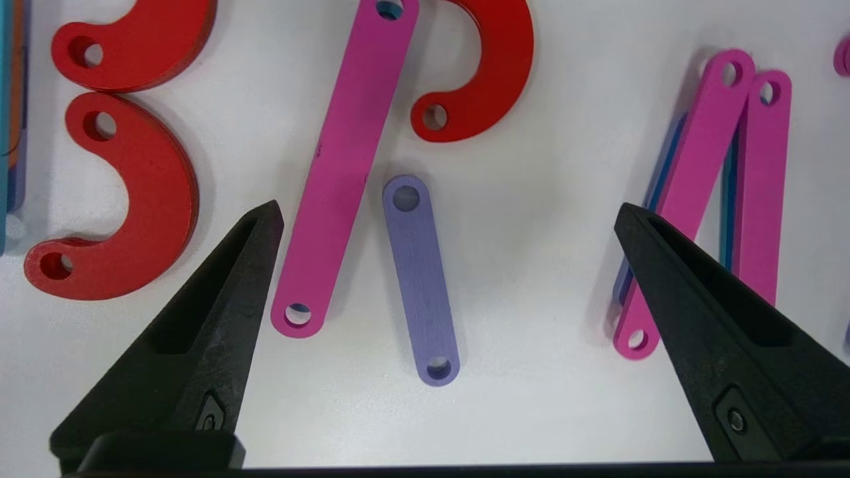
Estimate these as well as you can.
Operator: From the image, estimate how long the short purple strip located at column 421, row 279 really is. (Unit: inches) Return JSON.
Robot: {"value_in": 3.4}
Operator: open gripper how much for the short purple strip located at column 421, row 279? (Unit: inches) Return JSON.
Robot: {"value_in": 0.7}
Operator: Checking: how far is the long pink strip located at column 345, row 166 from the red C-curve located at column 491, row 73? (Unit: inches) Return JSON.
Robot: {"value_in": 2.5}
